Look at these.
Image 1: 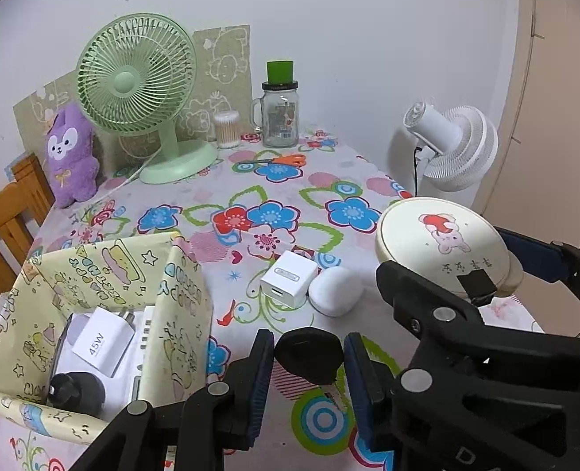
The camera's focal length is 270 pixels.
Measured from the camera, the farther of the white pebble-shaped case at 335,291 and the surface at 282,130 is the surface at 282,130.
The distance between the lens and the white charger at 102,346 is 18.5 cm.
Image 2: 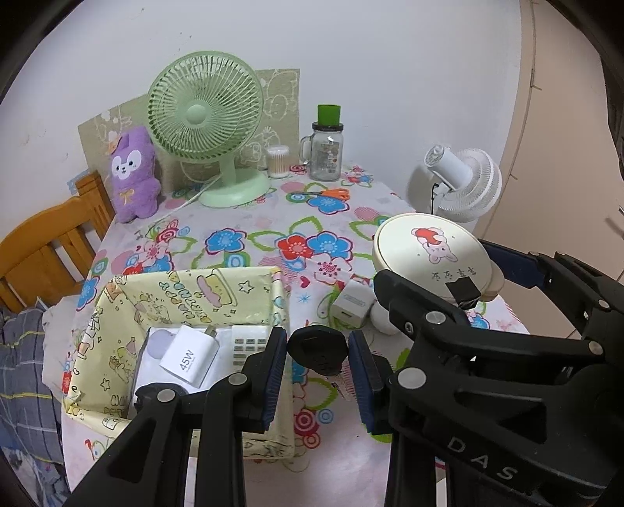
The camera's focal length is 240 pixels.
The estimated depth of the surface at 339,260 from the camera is 35.6 cm.
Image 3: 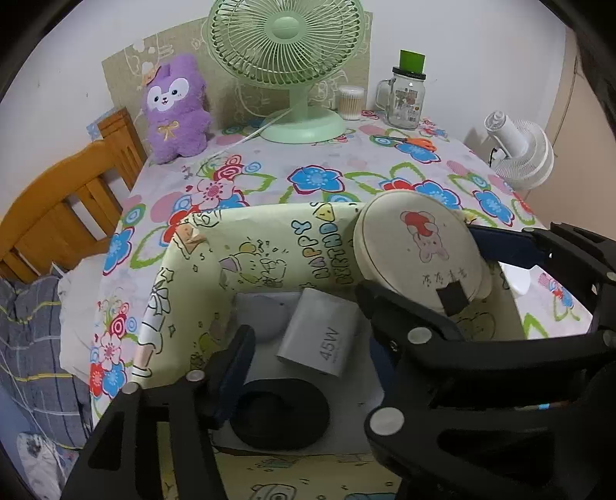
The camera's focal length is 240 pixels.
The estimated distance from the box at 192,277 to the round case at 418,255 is 12.7 cm.
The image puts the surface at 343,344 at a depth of 15.1 cm.
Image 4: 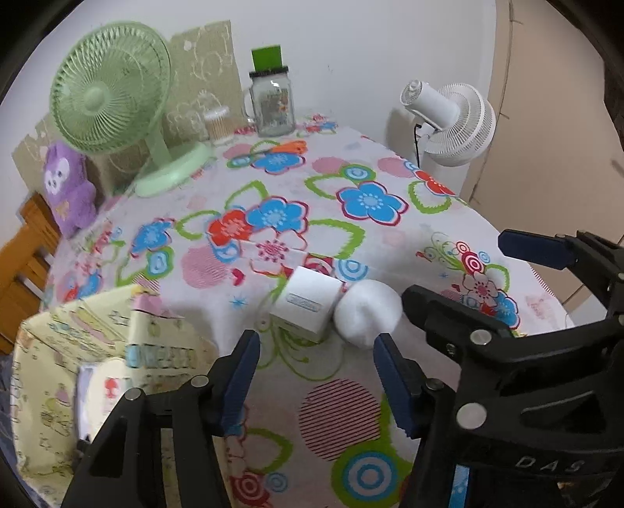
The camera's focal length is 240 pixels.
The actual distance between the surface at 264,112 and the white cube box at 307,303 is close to 37.6 cm.
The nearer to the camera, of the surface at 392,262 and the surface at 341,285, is the surface at 341,285.
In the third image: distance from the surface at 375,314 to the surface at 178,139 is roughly 44.5 cm
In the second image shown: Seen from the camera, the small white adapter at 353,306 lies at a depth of 26.8 cm.
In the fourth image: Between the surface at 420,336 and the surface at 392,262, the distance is 7.5 cm.
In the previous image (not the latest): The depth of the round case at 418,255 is 10.3 cm.
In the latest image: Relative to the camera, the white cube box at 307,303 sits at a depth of 16.9 cm.
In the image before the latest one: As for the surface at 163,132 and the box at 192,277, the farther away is the surface at 163,132.
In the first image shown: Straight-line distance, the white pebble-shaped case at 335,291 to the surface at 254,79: 55.0 cm.
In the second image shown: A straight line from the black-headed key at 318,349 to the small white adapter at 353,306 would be 15.8 cm long.
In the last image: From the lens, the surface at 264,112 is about 36.0 cm away.
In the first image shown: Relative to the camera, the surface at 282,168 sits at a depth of 47.7 cm.
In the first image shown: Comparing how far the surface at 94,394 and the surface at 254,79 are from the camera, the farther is the surface at 254,79.
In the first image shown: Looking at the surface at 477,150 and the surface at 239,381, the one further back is the surface at 477,150.
